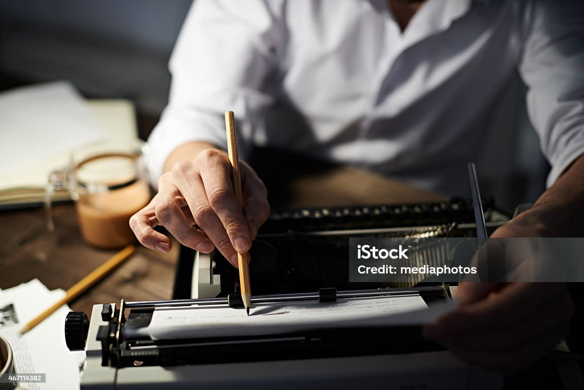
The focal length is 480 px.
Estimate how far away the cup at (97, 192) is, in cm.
87.1
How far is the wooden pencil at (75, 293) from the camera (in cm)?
78.5
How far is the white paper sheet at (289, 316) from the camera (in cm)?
51.3
